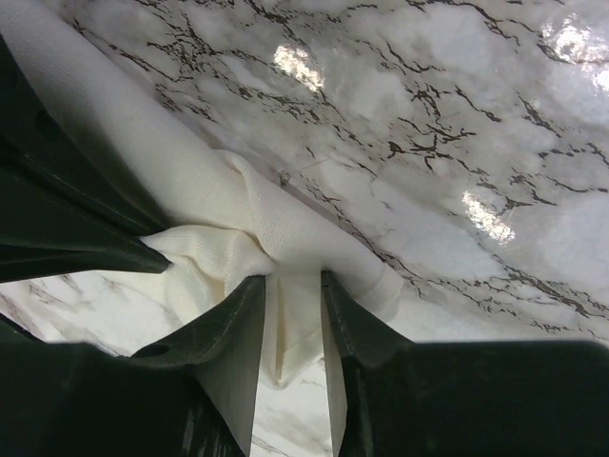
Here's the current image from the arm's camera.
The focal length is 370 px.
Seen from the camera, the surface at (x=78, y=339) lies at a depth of 28.0 centimetres.
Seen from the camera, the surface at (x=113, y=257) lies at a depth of 14.4 centimetres.
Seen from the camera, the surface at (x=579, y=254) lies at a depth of 12.1 centimetres.
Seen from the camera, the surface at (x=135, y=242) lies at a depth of 14.2 centimetres.
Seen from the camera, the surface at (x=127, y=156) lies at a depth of 13.6 centimetres.
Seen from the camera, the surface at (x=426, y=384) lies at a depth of 3.2 centimetres.
